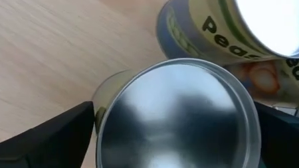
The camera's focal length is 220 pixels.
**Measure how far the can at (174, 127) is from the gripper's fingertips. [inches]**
About 0.7 in straight-line.

